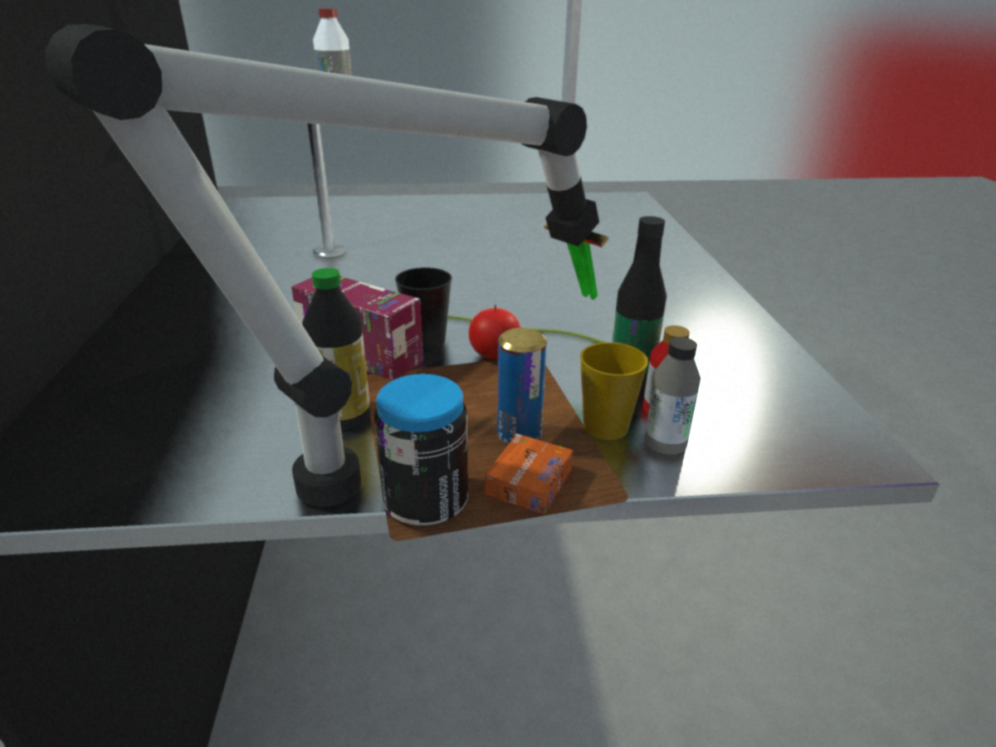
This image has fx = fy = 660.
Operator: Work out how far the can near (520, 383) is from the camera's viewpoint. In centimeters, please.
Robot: 73
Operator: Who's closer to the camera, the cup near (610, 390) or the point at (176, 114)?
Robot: cup near (610, 390)
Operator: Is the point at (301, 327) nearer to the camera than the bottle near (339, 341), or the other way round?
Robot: point at (301, 327)
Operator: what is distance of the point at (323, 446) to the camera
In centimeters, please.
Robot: 66
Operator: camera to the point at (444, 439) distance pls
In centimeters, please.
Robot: 61
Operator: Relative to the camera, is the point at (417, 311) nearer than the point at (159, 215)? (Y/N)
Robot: Y
